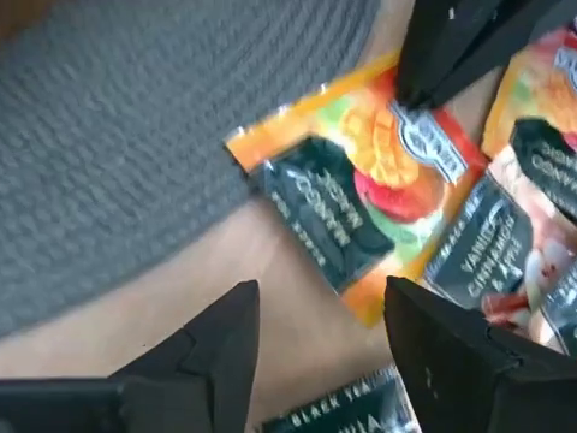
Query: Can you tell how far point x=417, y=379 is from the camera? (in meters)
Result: 0.086 meters
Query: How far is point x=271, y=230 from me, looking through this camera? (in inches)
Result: 4.5 inches
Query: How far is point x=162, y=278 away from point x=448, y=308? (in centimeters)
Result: 7.0 centimeters
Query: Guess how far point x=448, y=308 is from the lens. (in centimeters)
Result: 8.3 centimeters
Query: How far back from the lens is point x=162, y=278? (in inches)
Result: 4.0 inches
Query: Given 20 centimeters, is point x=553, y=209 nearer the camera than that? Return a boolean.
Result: true
